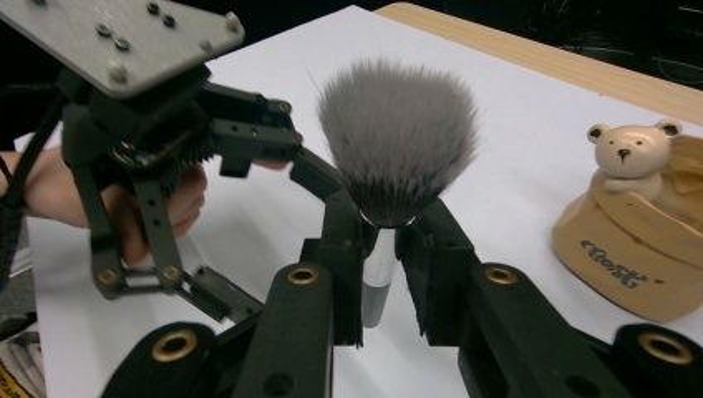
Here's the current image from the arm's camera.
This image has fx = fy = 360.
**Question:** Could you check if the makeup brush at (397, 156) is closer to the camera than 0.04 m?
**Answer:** nope

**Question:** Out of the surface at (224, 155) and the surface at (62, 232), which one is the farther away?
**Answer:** the surface at (62, 232)

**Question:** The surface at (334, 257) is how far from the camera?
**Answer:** approx. 0.076 m

